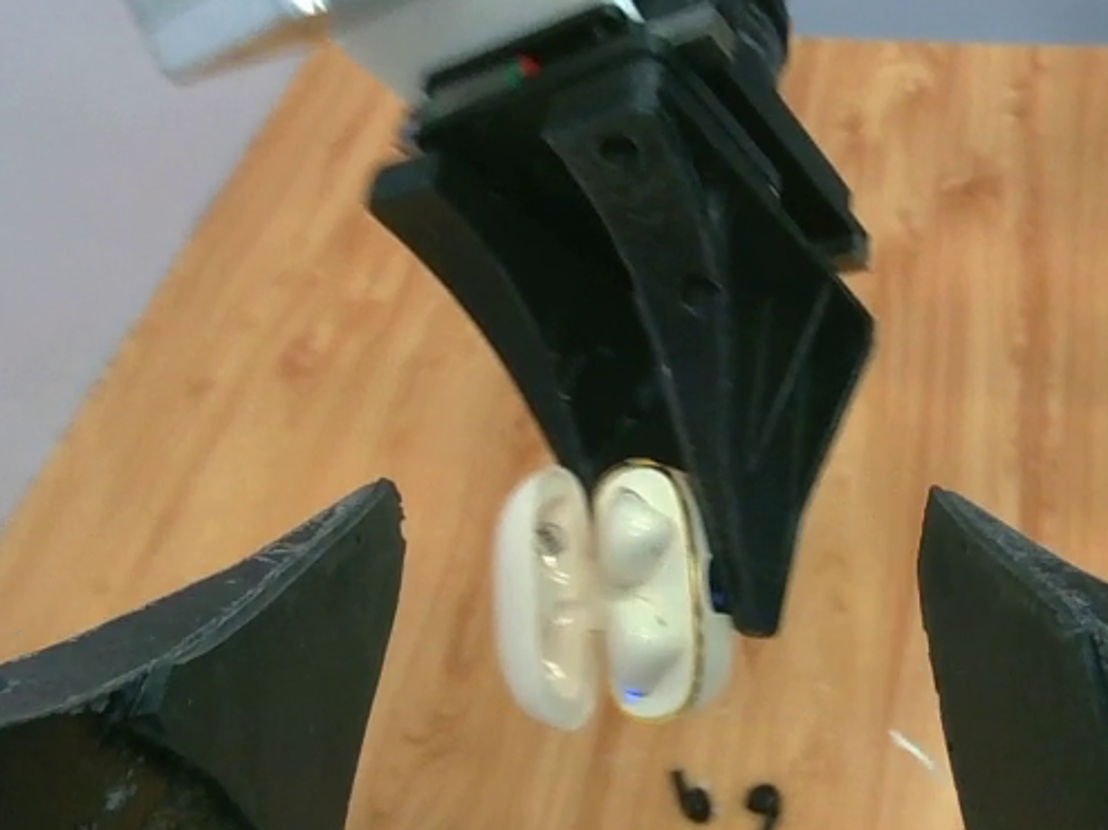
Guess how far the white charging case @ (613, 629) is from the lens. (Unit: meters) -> 0.196 m
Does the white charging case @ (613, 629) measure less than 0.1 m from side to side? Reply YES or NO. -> YES
